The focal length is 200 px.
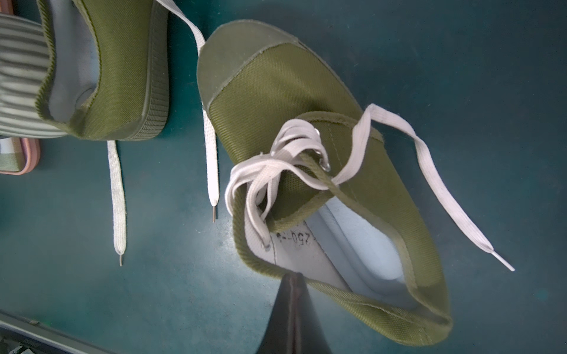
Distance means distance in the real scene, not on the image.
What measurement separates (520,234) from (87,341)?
0.566 meters

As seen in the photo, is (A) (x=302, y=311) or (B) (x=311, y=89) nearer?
(A) (x=302, y=311)

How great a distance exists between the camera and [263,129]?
141mm

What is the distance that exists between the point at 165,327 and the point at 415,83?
393 mm

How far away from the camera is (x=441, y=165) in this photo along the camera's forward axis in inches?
6.74

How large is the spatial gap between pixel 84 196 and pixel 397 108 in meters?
0.386

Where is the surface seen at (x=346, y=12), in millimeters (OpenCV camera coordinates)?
(50, -127, 168)

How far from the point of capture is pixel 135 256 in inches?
10.29

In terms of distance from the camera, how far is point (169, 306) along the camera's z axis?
0.858 feet

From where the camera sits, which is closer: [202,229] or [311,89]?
[311,89]

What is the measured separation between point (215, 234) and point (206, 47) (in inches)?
6.88

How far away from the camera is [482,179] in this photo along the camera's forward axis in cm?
16.6

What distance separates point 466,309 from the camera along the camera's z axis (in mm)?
183

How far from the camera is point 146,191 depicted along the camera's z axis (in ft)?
0.791

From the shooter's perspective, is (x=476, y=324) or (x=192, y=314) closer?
(x=476, y=324)

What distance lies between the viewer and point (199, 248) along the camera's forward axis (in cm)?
23.7

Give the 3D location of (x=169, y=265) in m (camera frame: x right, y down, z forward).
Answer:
(-0.148, 0.108, 0.251)

